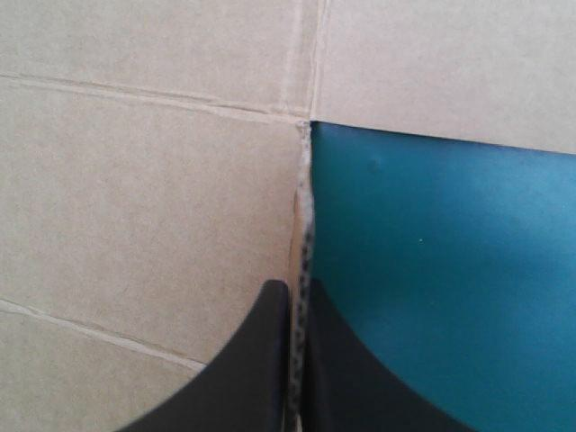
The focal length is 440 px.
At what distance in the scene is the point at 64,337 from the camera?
0.633 ft

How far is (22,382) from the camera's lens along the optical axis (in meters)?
0.202

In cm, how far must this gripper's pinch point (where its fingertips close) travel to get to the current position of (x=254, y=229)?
4.6

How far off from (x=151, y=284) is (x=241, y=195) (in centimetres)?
5.4

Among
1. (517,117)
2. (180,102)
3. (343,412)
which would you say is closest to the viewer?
(343,412)

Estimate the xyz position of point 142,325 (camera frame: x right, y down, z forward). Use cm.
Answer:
(-5.8, 5.3, 18.1)

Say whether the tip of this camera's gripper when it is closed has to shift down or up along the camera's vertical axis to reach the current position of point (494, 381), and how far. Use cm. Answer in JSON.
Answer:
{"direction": "down", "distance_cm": 2.8}

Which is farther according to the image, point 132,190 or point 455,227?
point 132,190

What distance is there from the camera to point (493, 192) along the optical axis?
13.8 cm

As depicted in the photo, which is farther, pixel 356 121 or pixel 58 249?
pixel 58 249

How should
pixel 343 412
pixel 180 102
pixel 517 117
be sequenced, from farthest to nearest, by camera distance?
pixel 180 102 → pixel 517 117 → pixel 343 412

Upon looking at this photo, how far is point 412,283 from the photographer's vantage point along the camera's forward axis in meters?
0.149

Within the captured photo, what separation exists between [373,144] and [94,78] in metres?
0.111

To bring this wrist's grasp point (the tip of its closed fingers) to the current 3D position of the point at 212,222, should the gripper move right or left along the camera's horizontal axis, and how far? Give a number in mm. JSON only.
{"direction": "left", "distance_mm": 29}

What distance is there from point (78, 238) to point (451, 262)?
14.5 centimetres

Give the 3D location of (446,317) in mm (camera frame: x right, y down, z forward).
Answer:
(53, 40, 147)

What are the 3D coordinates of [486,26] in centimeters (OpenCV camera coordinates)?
(5.8, -4.9, 13.1)

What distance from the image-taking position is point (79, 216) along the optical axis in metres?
0.184

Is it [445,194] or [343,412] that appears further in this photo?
[445,194]

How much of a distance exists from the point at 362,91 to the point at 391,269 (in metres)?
0.060

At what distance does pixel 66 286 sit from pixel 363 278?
0.126 metres

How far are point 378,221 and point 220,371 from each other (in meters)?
0.087

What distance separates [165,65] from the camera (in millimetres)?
165

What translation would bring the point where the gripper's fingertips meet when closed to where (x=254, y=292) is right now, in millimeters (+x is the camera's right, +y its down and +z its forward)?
(-13, 4, 42)

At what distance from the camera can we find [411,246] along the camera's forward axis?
147mm

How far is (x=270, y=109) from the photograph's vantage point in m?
0.155

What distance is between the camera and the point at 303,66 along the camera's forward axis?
15.0 centimetres
